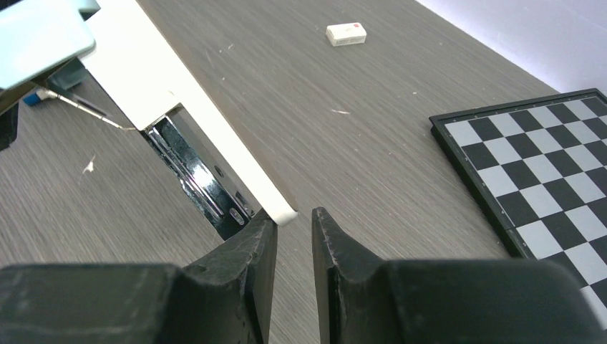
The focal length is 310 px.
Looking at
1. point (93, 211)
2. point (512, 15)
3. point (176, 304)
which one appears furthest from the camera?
point (512, 15)

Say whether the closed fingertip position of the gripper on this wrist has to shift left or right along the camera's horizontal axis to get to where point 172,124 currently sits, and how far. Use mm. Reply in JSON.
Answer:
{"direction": "left", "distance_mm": 45}

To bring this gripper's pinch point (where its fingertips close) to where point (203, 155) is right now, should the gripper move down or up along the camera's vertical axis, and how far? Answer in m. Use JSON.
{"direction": "up", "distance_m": 0.026}

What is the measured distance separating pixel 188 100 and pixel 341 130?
0.962 feet

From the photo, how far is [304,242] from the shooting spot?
30.5 cm

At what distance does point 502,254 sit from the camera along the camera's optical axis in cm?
32.7

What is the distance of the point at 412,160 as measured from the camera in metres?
0.38

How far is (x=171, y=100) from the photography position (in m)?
0.11

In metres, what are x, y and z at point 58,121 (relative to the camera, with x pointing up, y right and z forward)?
(0.060, -0.267, 0.338)

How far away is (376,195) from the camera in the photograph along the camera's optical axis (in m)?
0.34

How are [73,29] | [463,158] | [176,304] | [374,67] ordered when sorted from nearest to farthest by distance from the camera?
1. [176,304]
2. [73,29]
3. [463,158]
4. [374,67]

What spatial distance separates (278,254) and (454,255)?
0.596 ft

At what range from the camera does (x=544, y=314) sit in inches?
1.22

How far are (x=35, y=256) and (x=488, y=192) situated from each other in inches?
17.64

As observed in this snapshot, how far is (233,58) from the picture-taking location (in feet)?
1.41

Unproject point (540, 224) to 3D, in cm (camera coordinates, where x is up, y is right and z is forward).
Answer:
(-5.2, 25.9, 32.9)

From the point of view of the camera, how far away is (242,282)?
62mm

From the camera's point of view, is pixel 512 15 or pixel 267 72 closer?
pixel 267 72

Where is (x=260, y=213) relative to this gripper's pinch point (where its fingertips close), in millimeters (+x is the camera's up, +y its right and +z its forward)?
(3, -13, -21)

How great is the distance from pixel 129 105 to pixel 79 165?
266mm

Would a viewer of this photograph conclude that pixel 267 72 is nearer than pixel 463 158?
No

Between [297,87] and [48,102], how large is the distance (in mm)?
293

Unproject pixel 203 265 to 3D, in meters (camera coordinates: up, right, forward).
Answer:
(-0.022, -0.024, 0.077)

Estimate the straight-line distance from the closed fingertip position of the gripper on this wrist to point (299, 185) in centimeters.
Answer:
18.8

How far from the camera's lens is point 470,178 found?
349mm

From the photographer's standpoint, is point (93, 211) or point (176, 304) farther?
point (93, 211)

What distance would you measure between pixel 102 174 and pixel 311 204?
0.22m
